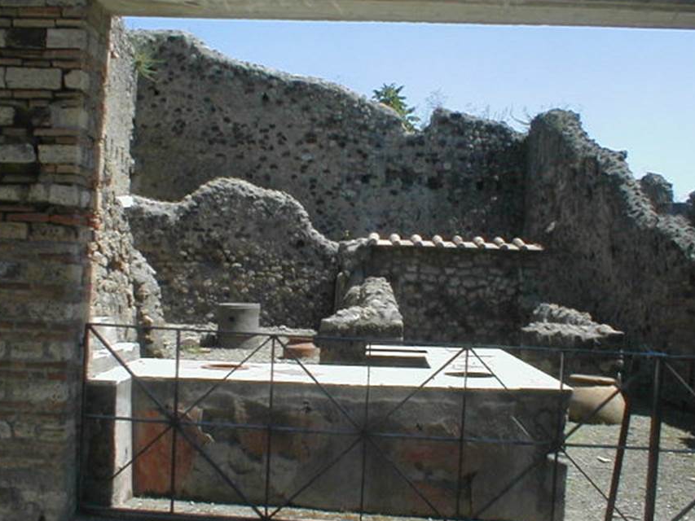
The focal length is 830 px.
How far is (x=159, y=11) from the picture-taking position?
4.87 metres

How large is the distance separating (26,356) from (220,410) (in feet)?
4.63

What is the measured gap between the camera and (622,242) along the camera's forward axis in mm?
12530

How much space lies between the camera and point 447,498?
5373mm

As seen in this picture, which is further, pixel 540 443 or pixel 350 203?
pixel 350 203

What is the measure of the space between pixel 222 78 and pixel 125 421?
14393 mm

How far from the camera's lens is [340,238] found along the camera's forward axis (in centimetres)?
1805

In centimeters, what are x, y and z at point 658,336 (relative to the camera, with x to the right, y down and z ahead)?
(428, 105, 1137)

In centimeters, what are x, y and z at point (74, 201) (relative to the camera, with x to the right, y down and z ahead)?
(-149, -32, 450)

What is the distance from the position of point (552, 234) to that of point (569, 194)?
36.5 inches

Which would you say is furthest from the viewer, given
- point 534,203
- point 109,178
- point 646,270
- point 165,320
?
point 534,203

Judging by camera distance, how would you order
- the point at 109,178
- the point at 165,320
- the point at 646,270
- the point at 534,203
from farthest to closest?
the point at 534,203
the point at 165,320
the point at 646,270
the point at 109,178

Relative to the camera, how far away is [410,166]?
60.7 feet

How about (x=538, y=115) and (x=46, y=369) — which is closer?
(x=46, y=369)

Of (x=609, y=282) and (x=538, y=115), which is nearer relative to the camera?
(x=609, y=282)

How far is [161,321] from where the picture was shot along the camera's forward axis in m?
10.9

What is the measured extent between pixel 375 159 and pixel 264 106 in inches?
108

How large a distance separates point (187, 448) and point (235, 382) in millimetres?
541

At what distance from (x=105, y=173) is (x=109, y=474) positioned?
4.05m

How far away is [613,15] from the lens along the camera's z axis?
4620 mm

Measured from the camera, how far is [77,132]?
176 inches

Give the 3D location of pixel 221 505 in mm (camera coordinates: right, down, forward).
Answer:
(-848, 1650, 5502)

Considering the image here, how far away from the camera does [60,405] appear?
446 centimetres
